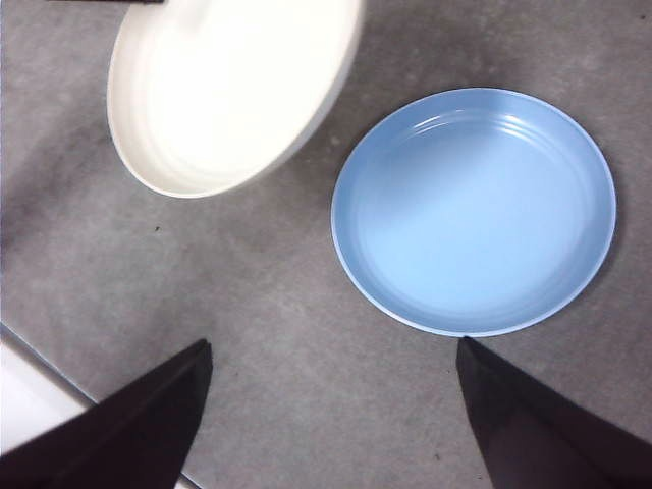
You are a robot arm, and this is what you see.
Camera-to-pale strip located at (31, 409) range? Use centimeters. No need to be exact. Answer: 40cm.
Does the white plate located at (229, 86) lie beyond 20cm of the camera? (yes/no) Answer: Yes.
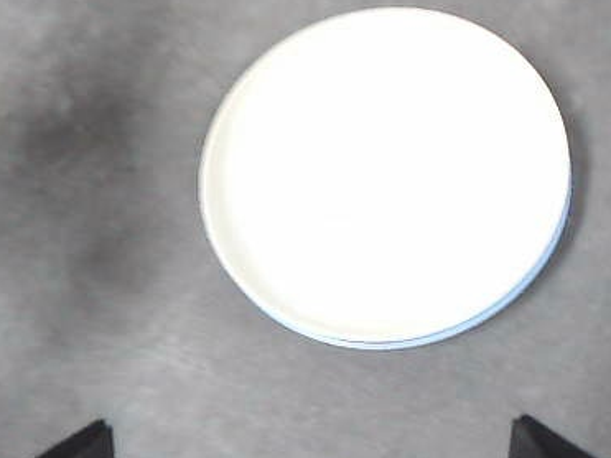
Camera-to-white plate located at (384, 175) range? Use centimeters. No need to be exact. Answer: 44cm.
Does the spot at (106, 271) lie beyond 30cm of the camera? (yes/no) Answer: Yes.
